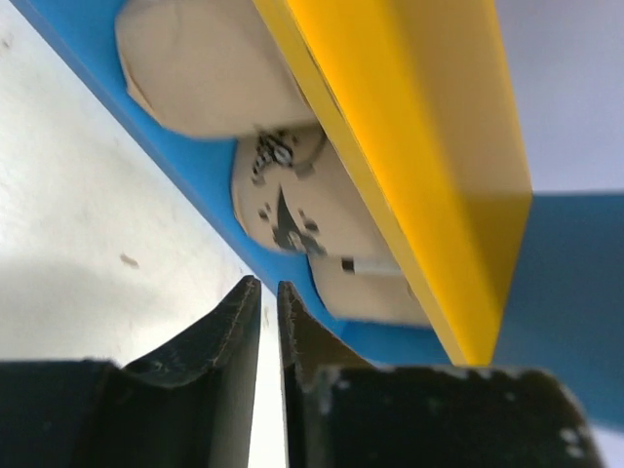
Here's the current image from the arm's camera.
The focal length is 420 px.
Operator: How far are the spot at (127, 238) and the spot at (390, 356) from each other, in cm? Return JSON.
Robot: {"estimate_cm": 23.4}
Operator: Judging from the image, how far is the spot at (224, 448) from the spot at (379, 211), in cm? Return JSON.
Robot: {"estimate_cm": 14.3}
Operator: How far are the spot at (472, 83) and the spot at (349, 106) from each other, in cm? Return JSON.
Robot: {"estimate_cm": 14.2}
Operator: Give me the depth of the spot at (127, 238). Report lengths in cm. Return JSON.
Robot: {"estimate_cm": 24.0}
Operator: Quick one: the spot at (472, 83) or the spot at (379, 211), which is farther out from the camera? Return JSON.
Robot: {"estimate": "spot at (472, 83)"}
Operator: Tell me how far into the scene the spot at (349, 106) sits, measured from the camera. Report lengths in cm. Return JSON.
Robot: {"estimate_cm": 16.3}
